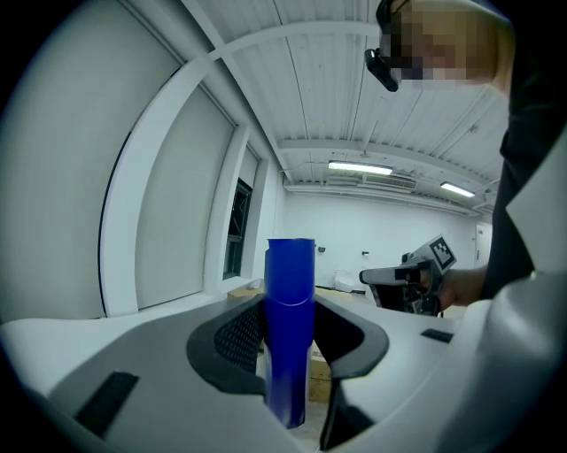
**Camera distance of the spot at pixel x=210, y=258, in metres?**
1.364 metres

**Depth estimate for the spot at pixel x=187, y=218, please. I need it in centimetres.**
112.6 centimetres

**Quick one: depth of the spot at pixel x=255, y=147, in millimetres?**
2048 millimetres

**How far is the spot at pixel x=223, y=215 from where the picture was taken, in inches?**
55.1 inches

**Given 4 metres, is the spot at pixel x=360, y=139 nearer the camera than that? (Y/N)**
Y

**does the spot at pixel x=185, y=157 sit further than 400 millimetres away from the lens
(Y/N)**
Y

